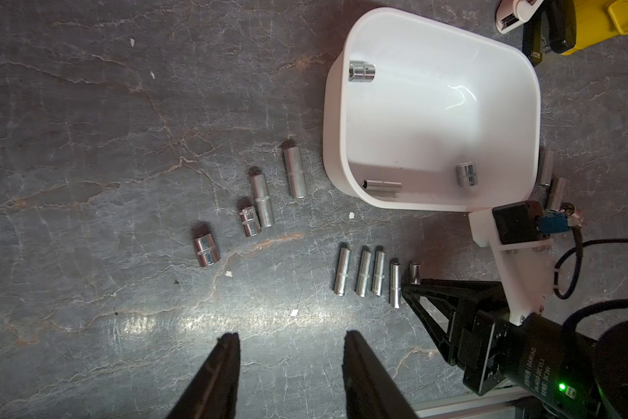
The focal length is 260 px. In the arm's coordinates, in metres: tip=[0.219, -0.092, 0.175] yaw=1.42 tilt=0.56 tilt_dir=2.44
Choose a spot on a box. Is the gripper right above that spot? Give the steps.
Box: pixel (432, 114)
Where the gripper would land: (237, 252)
Gap right in the picture ≈ 0.237 m
Gap up in the picture ≈ 0.145 m
Picture right, in the arm's axes = (cos(yaw), sin(yaw)) = (cos(1.42), sin(1.42)) = (0.150, 0.989)
Picture up, in the arm's axes = (-sin(yaw), cos(yaw)) = (-0.989, 0.150)
Move = gap right · picture right + gap up · picture up = 0.237 · (0.150, 0.989) + 0.145 · (-0.989, 0.150) = (-0.108, 0.256) m
New position = tip + move = (0.219, -0.092) + (-0.108, 0.256) = (0.111, 0.164) m
Distance to move = √((-0.108)² + 0.256²) = 0.278 m
Lined up (within 0.02 m)? 0.278 ≥ 0.02, so no
